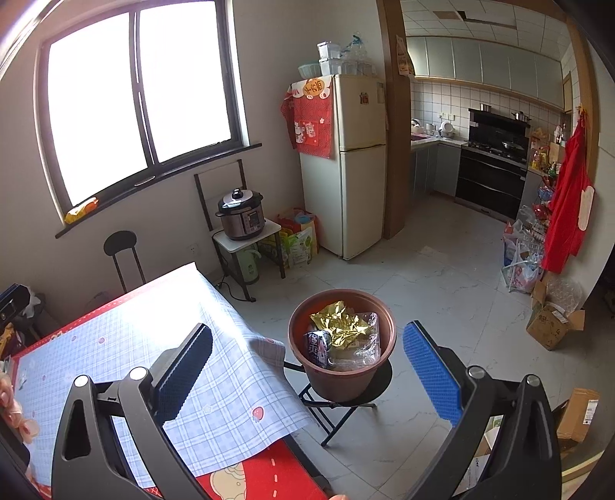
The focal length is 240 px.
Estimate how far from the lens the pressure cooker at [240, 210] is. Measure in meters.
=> 1.315 meters
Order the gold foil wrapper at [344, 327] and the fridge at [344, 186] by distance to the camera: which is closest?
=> the gold foil wrapper
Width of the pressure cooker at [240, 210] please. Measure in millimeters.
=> 285 millimeters
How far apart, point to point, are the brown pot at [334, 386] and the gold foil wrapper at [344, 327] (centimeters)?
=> 15.5 centimeters
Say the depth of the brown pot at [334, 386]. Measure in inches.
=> 19.8 inches
